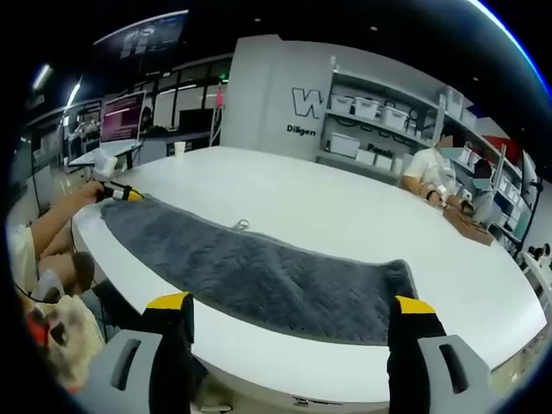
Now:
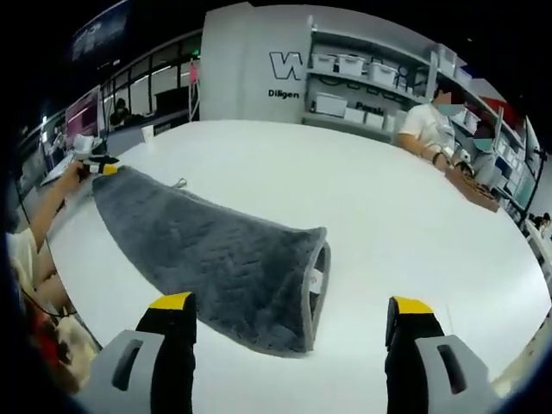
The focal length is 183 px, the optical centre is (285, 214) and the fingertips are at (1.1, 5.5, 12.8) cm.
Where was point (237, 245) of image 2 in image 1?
[263, 266]
